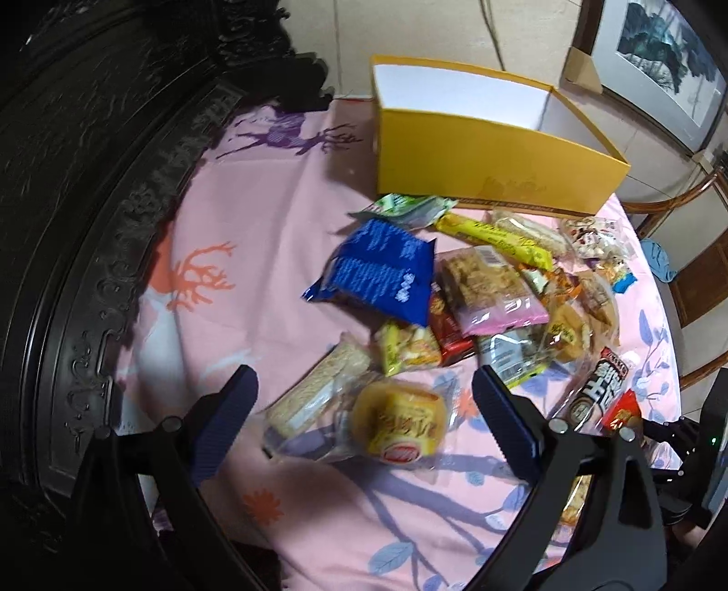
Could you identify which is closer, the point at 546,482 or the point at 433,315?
the point at 546,482

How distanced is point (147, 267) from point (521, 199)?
461 millimetres

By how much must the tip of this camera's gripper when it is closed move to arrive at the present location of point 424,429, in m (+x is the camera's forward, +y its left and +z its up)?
(0.033, -0.040, -0.057)

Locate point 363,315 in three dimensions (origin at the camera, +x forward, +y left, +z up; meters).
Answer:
(0.248, 0.000, -0.023)

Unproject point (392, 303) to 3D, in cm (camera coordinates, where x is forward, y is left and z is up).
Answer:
(20.4, -2.2, -1.0)

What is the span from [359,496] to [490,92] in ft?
1.83

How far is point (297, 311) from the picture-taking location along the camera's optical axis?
25.1 cm

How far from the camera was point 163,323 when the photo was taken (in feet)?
0.78

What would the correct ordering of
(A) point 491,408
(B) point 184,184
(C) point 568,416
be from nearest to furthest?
(A) point 491,408, (C) point 568,416, (B) point 184,184

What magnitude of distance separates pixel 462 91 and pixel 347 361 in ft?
1.45

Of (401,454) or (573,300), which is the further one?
(573,300)

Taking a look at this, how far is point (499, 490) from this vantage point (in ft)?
0.56

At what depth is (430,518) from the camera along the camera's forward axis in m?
0.16

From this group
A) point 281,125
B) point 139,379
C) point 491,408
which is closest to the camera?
point 491,408

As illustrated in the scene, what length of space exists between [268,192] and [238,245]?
0.09 m

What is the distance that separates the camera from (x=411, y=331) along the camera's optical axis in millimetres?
213

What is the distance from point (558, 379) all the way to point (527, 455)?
20.8 cm

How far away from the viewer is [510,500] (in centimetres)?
16.3

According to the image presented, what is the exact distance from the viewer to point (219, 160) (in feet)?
1.22

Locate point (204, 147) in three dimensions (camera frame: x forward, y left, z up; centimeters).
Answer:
(29.8, 21.5, 19.2)

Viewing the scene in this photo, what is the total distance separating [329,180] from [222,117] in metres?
0.22

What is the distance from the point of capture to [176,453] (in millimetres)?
54

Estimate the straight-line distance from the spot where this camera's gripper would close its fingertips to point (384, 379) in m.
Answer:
0.07

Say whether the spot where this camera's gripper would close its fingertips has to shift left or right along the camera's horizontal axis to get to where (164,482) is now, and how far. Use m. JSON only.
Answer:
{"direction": "left", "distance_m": 0.048}

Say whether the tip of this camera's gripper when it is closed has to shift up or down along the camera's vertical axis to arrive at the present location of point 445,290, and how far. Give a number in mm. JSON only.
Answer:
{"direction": "up", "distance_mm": 34}

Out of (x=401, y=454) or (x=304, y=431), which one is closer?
(x=401, y=454)

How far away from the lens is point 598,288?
0.23 metres
